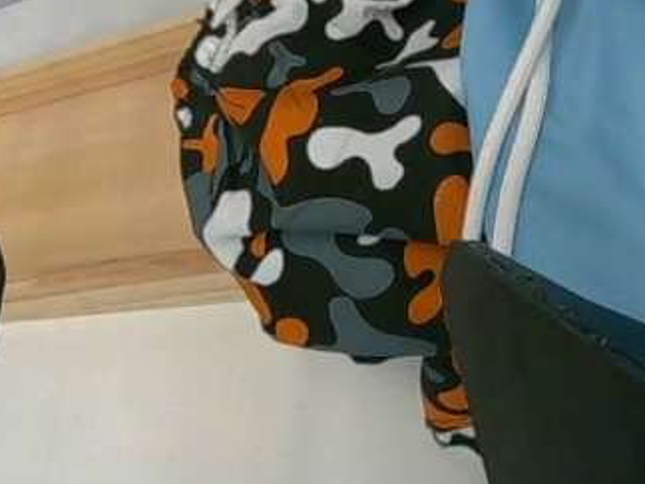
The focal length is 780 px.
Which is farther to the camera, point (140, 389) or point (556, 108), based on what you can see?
point (140, 389)

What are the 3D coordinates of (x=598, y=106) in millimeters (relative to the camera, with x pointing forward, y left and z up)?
(249, -86, 43)

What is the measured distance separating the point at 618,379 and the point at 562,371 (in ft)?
0.05

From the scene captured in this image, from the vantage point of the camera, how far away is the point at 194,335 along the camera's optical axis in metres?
0.55

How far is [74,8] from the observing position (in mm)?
767

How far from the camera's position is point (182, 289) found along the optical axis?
1.862ft

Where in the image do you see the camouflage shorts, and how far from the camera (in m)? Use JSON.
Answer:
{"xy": [343, 136], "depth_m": 0.283}

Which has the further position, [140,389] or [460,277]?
[140,389]

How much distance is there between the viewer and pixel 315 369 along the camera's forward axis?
503 mm

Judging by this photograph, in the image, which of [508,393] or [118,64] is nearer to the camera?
[508,393]

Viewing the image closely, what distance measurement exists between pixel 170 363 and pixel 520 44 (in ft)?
1.21

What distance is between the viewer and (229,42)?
328 millimetres

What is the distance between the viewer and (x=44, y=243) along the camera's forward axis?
25.69 inches

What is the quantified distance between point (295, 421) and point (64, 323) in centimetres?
22.5

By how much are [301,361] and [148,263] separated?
0.16 m

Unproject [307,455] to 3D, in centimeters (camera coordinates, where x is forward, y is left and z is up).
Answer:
(47.9, 0.9, -12.7)

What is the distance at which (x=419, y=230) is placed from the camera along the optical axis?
27.0 centimetres

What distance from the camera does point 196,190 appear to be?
0.35 m
